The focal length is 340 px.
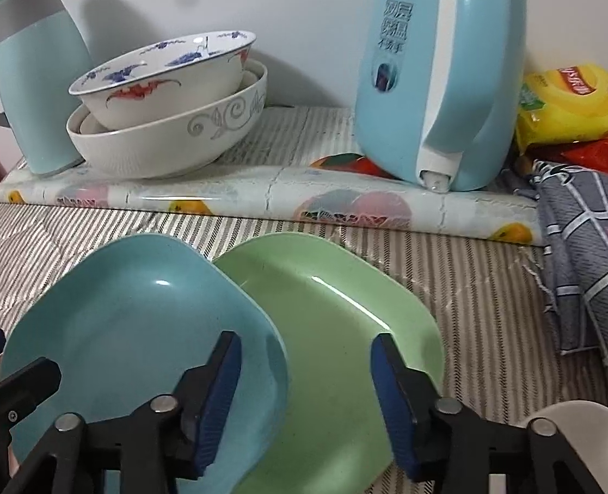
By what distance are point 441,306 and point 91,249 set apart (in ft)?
0.911

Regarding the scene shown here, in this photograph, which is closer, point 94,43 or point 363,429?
point 363,429

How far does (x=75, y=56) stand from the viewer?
0.874ft

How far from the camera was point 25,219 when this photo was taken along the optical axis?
27.8 centimetres

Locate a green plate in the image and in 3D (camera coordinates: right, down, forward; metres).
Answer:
(343, 332), at (0.024, 0.051, 0.196)

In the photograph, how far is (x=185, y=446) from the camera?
6.4cm

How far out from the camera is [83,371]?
0.491 feet

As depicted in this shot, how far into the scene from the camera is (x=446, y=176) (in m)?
0.236

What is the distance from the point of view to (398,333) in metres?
0.177

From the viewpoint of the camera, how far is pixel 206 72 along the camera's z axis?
21.9cm

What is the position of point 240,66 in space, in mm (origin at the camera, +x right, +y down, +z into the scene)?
(-54, -155, 253)

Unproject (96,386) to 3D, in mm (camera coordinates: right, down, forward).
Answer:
(-114, 76, 147)

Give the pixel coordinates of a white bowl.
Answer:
(599, 451)

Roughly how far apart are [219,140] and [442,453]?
0.247 m

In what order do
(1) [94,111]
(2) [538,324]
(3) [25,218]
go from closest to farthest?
(2) [538,324], (1) [94,111], (3) [25,218]

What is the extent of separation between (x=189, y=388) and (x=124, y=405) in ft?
0.329

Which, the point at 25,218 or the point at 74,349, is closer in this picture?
the point at 74,349

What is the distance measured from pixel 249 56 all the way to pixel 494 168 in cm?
29.1

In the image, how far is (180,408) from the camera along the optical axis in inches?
2.82
